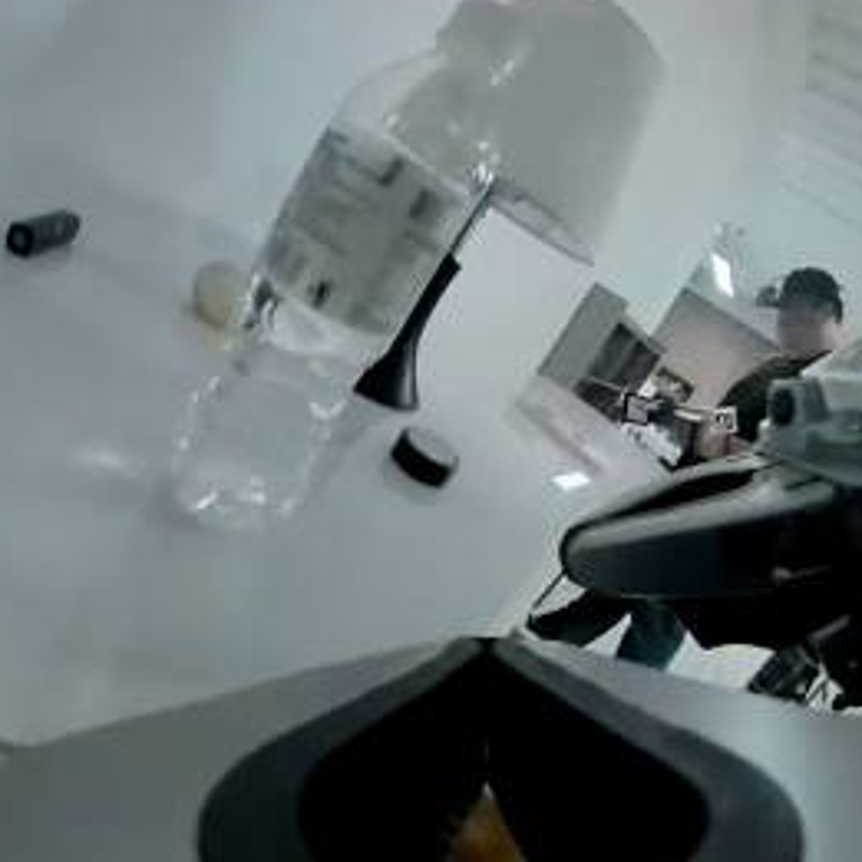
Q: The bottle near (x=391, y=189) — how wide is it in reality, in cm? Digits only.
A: 5.6
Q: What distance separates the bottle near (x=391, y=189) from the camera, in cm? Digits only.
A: 15.4
